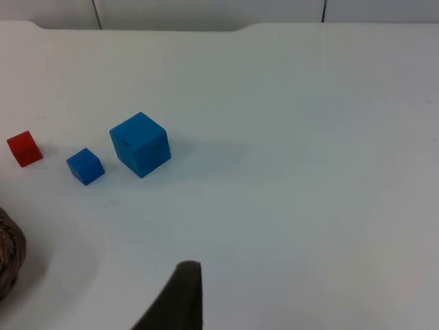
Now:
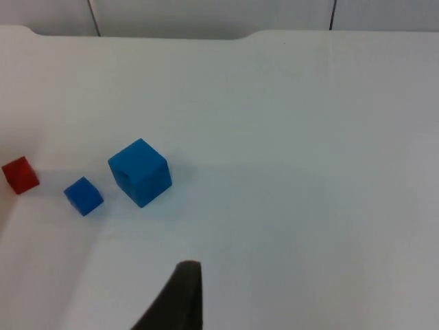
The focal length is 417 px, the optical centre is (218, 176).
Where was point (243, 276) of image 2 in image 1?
[240, 237]
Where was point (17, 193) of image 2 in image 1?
[21, 166]
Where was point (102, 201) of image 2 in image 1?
[103, 171]
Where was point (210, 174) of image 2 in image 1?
[208, 149]
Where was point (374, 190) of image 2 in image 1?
[366, 161]
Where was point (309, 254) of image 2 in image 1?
[303, 217]
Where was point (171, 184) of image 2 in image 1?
[170, 157]
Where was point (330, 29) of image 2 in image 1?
[322, 21]
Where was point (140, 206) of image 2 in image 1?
[141, 177]
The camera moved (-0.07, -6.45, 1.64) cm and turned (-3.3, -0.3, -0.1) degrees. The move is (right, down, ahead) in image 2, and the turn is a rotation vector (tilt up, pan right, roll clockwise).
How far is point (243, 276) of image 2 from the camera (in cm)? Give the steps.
In image 1: (240, 237)
Lens distortion: small
With the camera's turn undone = (240, 237) rotated by (3.3, 0.3, 0.1) degrees = (242, 213)
Parallax in y = 213 - 276 = -63 px
Pixels from centre = 213 - 176 = 37 px
Depth = (focal length * move down - pixels from centre * move ahead) / parallax = (417 * (-6.45) - 37 * 1.64) / (-63) = (-2689.65 - 60.68) / (-63) = -2750.33 / (-63) = 43.7 cm
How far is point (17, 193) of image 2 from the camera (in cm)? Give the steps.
In image 1: (21, 166)
Lens distortion: small
With the camera's turn undone = (21, 166) rotated by (3.3, 0.3, 0.1) degrees = (23, 142)
Parallax in y = 142 - 193 = -51 px
Pixels from centre = 142 - 176 = -34 px
Depth = (focal length * move down - pixels from centre * move ahead) / parallax = (417 * (-6.45) - (-34) * 1.64) / (-51) = (-2689.65 - (-55.76)) / (-51) = -2633.89 / (-51) = 51.6 cm
